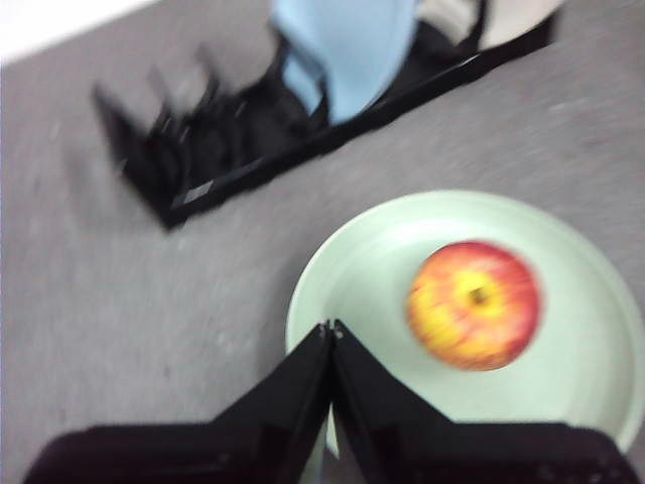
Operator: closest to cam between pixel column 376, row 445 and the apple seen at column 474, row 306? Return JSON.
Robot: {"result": "pixel column 376, row 445"}
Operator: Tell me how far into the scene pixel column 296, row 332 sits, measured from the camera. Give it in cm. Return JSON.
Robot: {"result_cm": 29.2}
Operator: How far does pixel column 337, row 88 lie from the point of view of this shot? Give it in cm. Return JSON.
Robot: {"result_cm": 39.9}
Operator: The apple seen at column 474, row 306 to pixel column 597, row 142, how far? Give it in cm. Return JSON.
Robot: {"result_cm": 21.7}
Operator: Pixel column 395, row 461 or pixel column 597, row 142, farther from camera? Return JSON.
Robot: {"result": "pixel column 597, row 142"}
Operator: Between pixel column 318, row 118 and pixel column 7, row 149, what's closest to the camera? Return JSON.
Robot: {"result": "pixel column 318, row 118"}
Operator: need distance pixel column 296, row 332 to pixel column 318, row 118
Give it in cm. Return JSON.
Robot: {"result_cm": 19.2}
